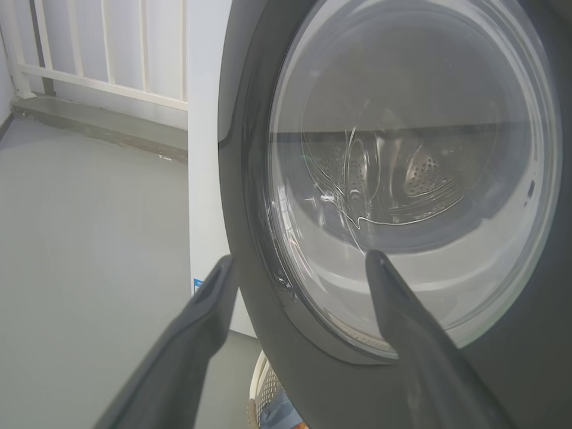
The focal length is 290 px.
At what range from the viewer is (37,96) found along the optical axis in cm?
161.5

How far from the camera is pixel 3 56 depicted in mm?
1433

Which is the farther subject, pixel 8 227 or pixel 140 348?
pixel 8 227

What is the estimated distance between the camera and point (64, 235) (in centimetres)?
84.8

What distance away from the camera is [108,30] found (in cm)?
131.6

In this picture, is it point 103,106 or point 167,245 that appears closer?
point 167,245

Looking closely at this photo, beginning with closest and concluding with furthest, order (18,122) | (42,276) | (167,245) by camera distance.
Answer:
(42,276)
(167,245)
(18,122)

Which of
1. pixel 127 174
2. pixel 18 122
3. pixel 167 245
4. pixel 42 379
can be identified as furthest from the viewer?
pixel 18 122

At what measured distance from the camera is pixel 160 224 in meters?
0.96

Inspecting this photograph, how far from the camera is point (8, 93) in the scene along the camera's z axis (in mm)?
1465

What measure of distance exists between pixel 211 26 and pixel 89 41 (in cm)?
135.4

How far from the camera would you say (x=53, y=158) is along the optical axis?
1.25 m

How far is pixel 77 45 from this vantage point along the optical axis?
1.38 metres

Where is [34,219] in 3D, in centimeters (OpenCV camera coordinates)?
(-72.9, 1.6, 88.8)

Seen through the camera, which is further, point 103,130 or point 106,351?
point 103,130

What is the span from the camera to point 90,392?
0.50 metres

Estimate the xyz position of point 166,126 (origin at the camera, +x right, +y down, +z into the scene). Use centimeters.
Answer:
(-60.3, -44.6, 155.7)

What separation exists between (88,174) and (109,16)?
688 millimetres

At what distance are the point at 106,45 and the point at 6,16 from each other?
0.54 metres

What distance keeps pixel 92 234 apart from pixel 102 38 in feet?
3.20

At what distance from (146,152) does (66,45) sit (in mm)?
582

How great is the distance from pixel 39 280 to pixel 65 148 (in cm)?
89.1

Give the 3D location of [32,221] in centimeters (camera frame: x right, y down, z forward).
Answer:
(-72.9, 2.1, 88.1)
